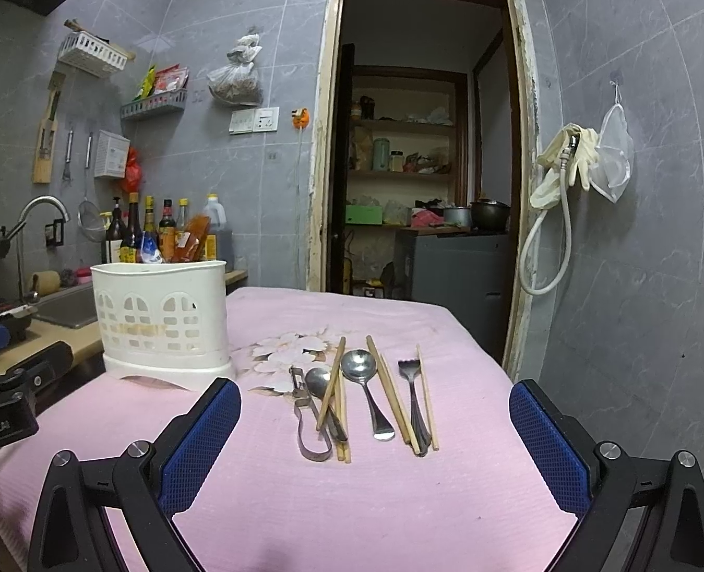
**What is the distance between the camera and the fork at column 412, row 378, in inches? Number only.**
13.5

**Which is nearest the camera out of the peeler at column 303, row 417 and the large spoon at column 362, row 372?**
peeler

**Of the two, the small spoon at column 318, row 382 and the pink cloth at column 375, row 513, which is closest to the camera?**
pink cloth

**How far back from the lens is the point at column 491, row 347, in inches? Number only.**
55.8

